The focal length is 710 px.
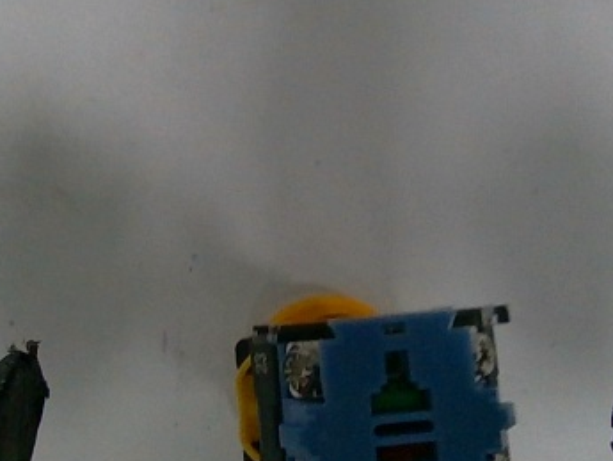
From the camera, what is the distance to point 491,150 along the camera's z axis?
0.596 ft

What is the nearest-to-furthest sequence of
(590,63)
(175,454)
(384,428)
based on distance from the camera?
(384,428) < (175,454) < (590,63)

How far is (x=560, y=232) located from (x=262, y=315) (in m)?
0.077

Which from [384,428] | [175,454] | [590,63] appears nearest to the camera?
[384,428]

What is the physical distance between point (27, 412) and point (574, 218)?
0.139 m

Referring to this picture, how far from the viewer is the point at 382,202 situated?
17.7 cm

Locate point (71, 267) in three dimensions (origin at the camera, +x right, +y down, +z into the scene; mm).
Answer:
(-56, 9, 166)

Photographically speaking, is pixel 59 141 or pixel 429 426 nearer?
pixel 429 426

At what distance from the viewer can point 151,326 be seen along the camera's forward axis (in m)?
0.166

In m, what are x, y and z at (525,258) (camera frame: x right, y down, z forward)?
(0.053, 0.007, 0.179)

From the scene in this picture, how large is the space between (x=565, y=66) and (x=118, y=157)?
117 millimetres

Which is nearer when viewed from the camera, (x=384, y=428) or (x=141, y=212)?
(x=384, y=428)

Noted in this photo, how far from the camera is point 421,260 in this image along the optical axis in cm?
17.6

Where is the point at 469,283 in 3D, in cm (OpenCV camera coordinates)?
(3.9, 1.3, 17.6)

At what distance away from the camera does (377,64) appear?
182 millimetres

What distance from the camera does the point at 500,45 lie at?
0.186 metres

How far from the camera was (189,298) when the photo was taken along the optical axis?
168 mm

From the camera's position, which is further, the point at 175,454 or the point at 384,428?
the point at 175,454

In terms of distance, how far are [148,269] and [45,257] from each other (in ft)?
0.081

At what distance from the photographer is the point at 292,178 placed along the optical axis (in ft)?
0.573

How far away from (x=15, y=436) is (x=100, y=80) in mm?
106

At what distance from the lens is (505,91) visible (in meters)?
0.185
